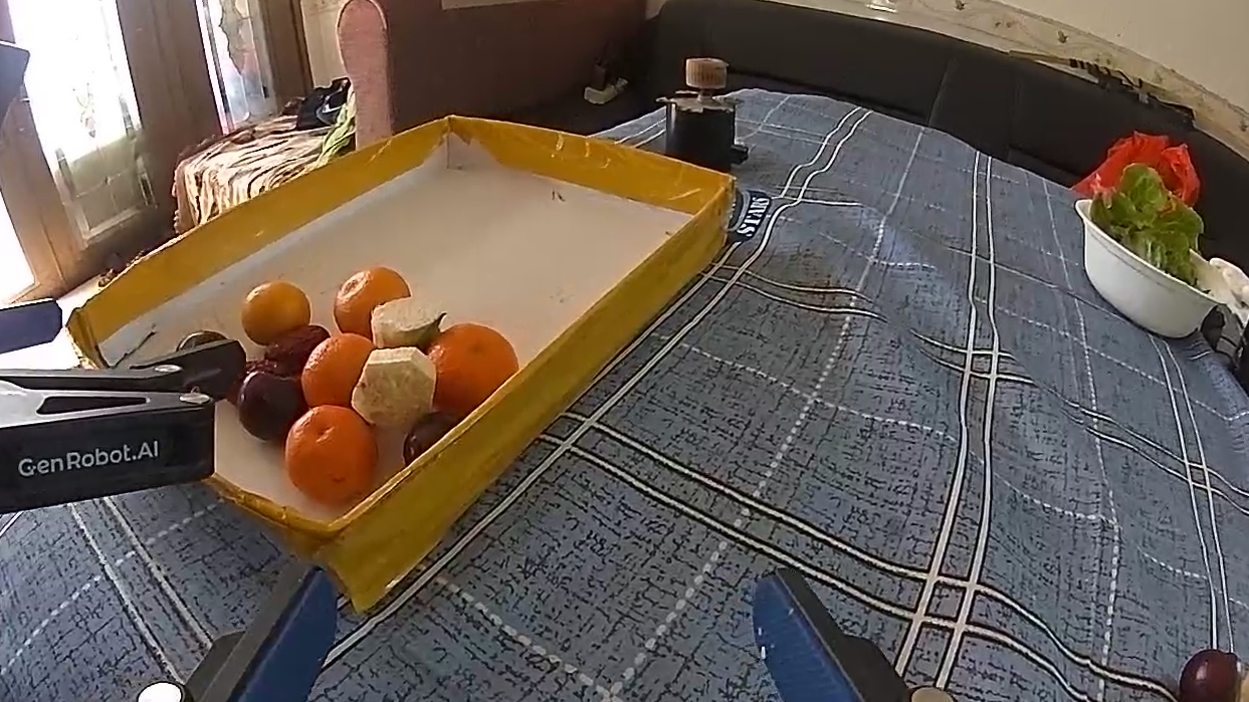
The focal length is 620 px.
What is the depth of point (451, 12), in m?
1.201
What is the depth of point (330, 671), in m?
0.165
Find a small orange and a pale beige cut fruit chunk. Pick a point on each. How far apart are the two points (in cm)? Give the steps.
Small orange: at (471, 359), depth ≈ 22.9 cm
Pale beige cut fruit chunk: at (393, 390), depth ≈ 21.2 cm
Gap across the image ≈ 2.8 cm
Depth gap = 22.9 - 21.2 = 1.7 cm
Total distance = √(gap across the image² + depth gap²) = √(2.8² + 1.7²) = 3.3 cm
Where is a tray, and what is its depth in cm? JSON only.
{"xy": [555, 240], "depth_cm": 36.2}
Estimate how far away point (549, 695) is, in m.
0.159
